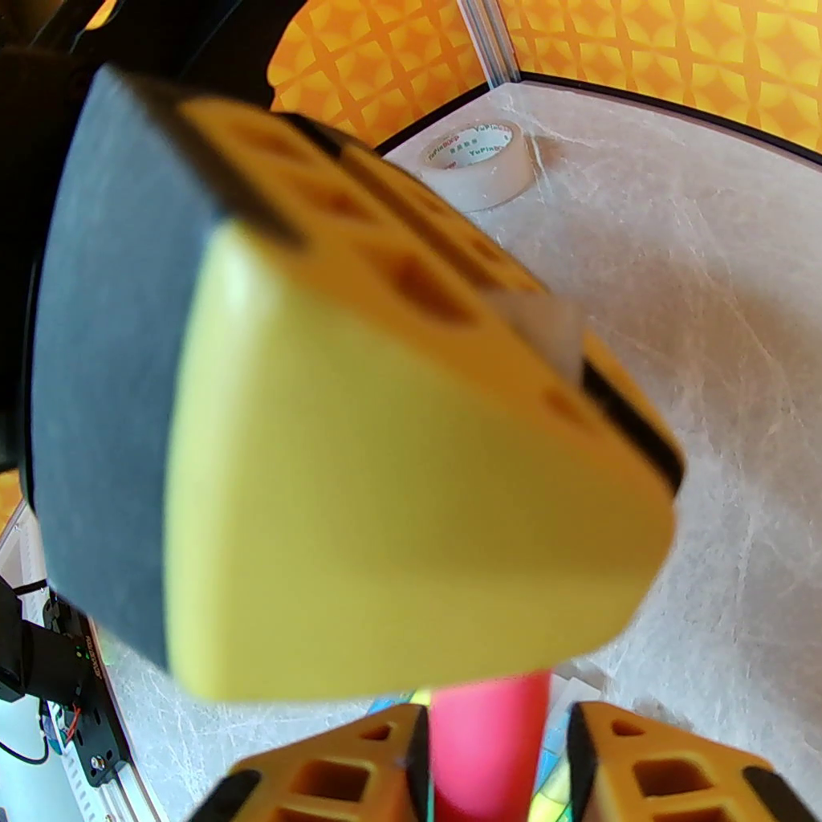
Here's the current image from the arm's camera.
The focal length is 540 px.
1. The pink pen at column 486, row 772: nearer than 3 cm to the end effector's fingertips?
Yep.
